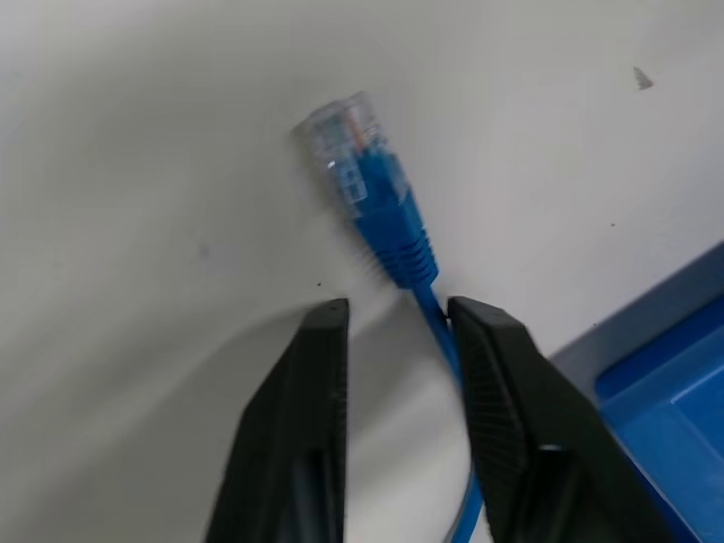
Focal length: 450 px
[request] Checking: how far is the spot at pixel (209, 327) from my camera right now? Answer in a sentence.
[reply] The camera sees the spot at pixel (209, 327) at a depth of 0.102 meters.
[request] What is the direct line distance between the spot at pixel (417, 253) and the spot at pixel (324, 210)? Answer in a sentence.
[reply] A string stretched from the spot at pixel (417, 253) to the spot at pixel (324, 210) would measure 0.023 meters.
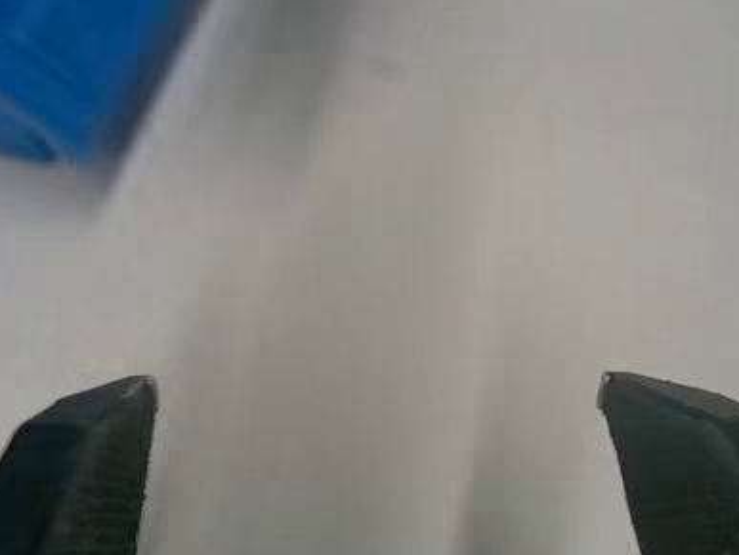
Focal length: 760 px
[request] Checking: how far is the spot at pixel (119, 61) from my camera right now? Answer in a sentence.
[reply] The camera sees the spot at pixel (119, 61) at a depth of 0.170 meters.
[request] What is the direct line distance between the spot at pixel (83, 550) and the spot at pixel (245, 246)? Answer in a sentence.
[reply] A string stretched from the spot at pixel (83, 550) to the spot at pixel (245, 246) would measure 0.118 meters.
